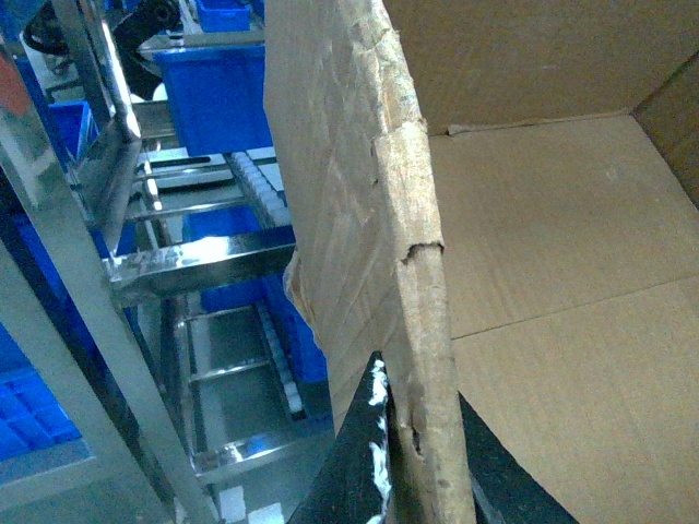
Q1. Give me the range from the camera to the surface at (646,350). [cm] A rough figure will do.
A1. 28 centimetres

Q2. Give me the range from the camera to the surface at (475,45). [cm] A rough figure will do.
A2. 26 centimetres

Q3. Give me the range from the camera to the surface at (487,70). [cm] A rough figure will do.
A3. 28 centimetres

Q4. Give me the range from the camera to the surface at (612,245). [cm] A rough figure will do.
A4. 31 centimetres

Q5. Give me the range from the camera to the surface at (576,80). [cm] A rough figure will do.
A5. 32 centimetres

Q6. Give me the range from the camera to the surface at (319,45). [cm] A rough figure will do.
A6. 12 centimetres

